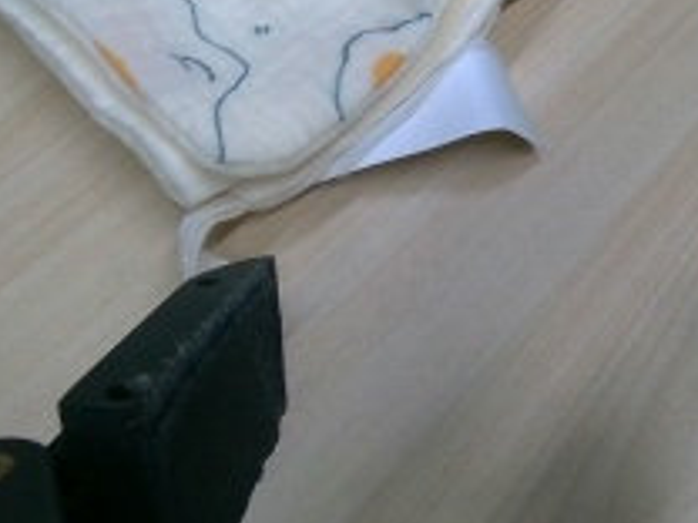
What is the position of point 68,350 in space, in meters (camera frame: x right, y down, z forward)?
(-0.052, 0.017, 0.149)

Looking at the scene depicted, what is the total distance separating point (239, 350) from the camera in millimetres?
89

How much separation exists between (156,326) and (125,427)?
1.7 cm

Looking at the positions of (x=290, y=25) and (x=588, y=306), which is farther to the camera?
(x=290, y=25)

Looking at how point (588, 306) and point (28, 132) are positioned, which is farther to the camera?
point (28, 132)

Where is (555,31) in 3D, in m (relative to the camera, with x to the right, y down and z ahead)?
(0.050, -0.056, 0.172)

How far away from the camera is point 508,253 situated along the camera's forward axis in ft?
0.48

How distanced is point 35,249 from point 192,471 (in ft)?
0.32

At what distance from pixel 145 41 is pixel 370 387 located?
0.08m

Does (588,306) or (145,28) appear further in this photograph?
(145,28)

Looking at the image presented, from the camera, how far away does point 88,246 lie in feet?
0.52

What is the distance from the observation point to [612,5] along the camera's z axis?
0.570 ft

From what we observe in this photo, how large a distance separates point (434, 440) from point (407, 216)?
0.155 ft

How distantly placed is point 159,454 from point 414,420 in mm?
72

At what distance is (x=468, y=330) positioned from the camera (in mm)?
141

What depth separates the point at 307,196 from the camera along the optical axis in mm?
158

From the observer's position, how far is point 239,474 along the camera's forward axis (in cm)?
8.8

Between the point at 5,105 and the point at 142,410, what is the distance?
13.1cm

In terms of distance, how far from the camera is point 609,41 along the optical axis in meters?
0.17

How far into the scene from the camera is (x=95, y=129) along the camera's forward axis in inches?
6.75

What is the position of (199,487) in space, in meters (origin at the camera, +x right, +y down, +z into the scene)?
(-0.015, 0.023, 0.078)
